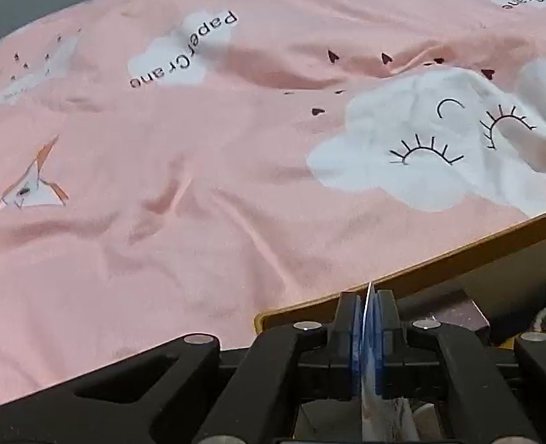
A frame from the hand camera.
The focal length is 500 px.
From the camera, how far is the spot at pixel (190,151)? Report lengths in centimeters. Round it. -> 44
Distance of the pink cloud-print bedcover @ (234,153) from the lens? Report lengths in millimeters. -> 405
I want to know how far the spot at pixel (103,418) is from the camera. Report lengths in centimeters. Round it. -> 7
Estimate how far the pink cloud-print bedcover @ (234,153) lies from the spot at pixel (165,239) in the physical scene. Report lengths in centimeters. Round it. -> 10
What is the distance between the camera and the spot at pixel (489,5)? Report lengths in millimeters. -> 636
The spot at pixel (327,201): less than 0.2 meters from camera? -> Nope
